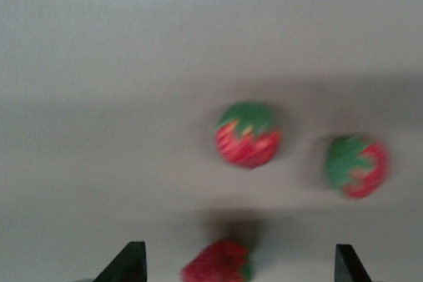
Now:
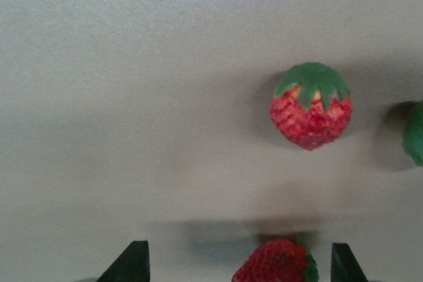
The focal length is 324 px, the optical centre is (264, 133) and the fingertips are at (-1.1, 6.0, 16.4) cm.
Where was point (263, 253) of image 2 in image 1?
[208, 252]
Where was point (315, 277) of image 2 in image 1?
[251, 273]
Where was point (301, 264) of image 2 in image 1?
[239, 262]
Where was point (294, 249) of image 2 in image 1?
[235, 249]
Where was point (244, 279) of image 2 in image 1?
[189, 272]
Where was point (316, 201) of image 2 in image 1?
[255, 209]
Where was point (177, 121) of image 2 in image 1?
[144, 136]
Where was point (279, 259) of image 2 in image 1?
[221, 257]
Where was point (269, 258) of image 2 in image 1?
[212, 256]
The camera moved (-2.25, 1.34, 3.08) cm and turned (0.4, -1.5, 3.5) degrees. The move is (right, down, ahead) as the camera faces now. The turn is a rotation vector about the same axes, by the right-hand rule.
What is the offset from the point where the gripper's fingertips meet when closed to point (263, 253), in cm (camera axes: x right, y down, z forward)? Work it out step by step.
Same point in image 1: (208, 252)
Lens distortion: small
Corrected for the turn = (208, 252) rotated by (-0.4, 1.5, -3.5) degrees = (224, 257)
Disparity in x = 224 - 263 = -39 px
Pixels from centre = 224 - 264 = -40 px
Depth = (focal length × move right - pixels from centre × move ahead) / disparity = (324 × (-2.25) - (-40) × 3.08) / (-39) = (-729 - (-123.2)) / (-39) = -605.8 / (-39) = 15.5 cm
Right of the camera = (x - centre x) × depth / focal length = (263 - 264) × 15.5 / 324 = 0.0 cm
Down from the camera = (y - centre y) × depth / focal length = (253 - 133) × 15.5 / 324 = 5.7 cm
Offset = (right, down, depth) - fingertips = (0.0, 5.7, 15.5) - (-1.1, 6.0, 16.4) = (1.1, -0.3, -0.9) cm
Between the fingers? yes
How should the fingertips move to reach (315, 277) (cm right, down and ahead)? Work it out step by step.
Same point in image 1: (251, 273)
Lens distortion: small
Corrected for the turn = (251, 273) rotated by (-0.4, 1.5, -3.5) degrees = (268, 276)
Disparity in x = 268 - 315 = -47 px
Pixels from centre = 268 - 264 = 4 px
Depth = (focal length × move right - pixels from centre × move ahead) / disparity = (324 × (-2.25) - 4 × 3.08) / (-47) = (-729 - 12.32) / (-47) = -741.32 / (-47) = 15.8 cm
Right of the camera = (x - centre x) × depth / focal length = (315 - 264) × 15.8 / 324 = 2.5 cm
Down from the camera = (y - centre y) × depth / focal length = (277 - 133) × 15.8 / 324 = 7.0 cm
Offset = (right, down, depth) - fingertips = (2.5, 7.0, 15.8) - (-1.1, 6.0, 16.4) = (3.6, 1.0, -0.6) cm
Between the fingers? maybe
